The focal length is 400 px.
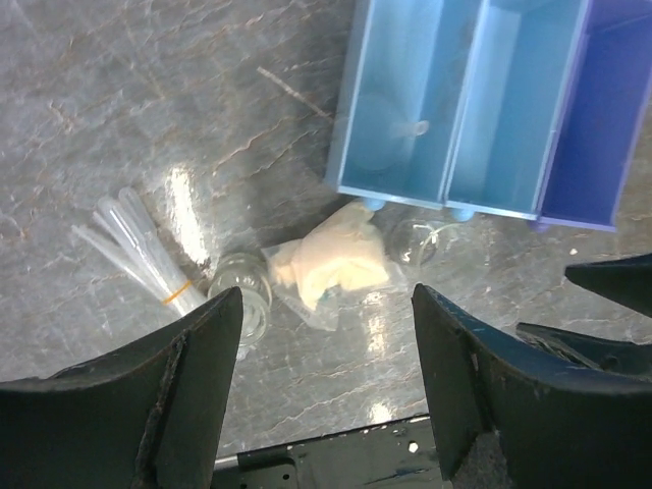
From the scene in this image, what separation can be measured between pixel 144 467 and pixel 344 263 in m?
0.236

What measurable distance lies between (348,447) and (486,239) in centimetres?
24.3

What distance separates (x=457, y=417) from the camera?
3.89 inches

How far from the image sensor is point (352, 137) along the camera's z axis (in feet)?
1.075

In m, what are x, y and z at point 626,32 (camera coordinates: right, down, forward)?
(0.234, -0.170, 0.315)

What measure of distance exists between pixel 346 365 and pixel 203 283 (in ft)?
0.497

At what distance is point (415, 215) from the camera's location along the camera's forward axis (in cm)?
35.6

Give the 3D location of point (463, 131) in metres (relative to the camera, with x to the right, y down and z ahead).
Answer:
(0.114, -0.099, 0.345)

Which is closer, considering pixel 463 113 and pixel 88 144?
pixel 463 113

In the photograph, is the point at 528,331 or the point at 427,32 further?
the point at 427,32

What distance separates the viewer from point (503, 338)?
95mm

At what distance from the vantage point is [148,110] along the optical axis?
295 mm

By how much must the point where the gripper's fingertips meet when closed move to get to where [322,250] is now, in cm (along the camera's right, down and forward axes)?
(-0.5, -1.6, 15.3)

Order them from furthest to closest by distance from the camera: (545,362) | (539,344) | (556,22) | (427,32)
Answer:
(427,32) → (556,22) → (539,344) → (545,362)

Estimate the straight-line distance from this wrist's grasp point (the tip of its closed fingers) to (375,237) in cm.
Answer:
17.3

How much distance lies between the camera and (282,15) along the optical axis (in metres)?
0.299

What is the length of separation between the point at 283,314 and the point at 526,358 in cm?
28.4

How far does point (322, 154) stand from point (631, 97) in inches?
9.54

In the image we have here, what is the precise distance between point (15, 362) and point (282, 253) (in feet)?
0.758

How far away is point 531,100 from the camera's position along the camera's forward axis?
30.7 centimetres

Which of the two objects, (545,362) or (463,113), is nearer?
(545,362)

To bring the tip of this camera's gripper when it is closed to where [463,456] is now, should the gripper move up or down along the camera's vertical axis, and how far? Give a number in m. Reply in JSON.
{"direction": "down", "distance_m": 0.032}

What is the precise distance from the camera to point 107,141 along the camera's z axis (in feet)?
0.964

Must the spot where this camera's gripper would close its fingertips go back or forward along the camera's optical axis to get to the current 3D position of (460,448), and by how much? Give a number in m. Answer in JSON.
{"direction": "back", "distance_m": 0.053}

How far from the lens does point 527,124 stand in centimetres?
30.8

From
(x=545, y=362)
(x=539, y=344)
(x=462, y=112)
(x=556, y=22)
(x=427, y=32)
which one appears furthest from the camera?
(x=427, y=32)

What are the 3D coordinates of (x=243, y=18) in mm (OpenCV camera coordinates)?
(-65, -169, 294)
